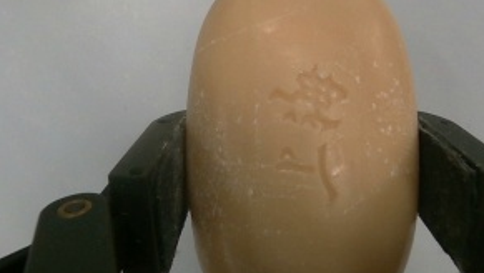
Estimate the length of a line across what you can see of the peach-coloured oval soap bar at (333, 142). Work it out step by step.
Real span: about 5.0 cm
Edge pixels: (187, 142), (416, 142)
Span in the image = 416 - 187 = 229 px
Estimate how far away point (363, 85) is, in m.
0.073
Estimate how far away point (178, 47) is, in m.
0.153
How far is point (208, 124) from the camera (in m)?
0.075
